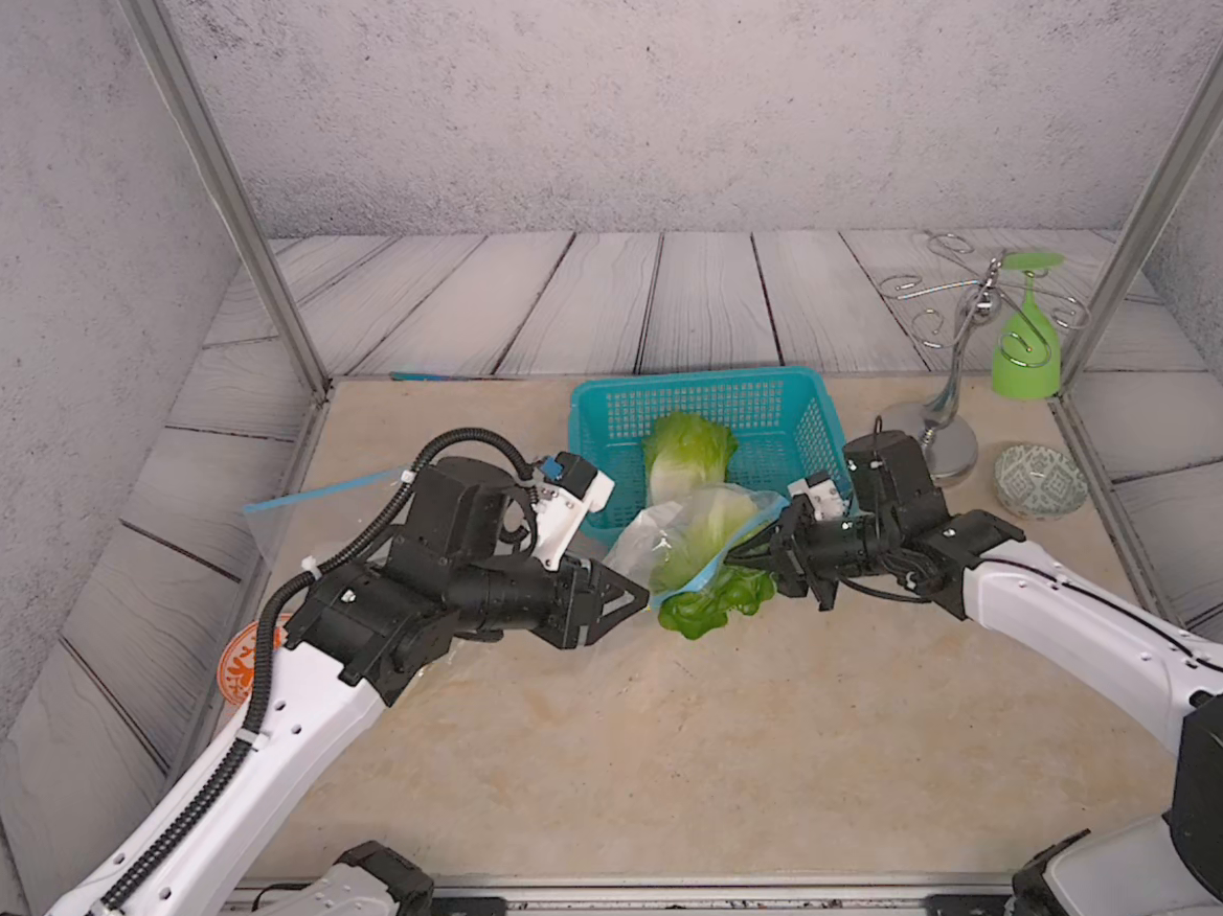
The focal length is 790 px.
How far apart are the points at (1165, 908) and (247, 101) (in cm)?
116.5
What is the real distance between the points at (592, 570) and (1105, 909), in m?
0.466
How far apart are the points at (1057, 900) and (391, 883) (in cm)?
53.9
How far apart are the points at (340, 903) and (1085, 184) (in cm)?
113.6
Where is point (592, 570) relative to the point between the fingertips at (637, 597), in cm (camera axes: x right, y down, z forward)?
-3.5, -3.5, -6.7
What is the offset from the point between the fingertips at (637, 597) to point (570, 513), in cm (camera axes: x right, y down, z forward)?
-5.3, -7.9, -5.9
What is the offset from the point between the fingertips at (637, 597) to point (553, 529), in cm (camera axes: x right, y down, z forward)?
-6.6, -6.7, -6.2
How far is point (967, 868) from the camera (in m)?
0.794
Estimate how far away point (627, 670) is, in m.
0.930
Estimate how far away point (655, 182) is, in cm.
102.9
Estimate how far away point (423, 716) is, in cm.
90.0
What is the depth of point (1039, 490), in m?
1.079
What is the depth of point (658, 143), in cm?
98.6
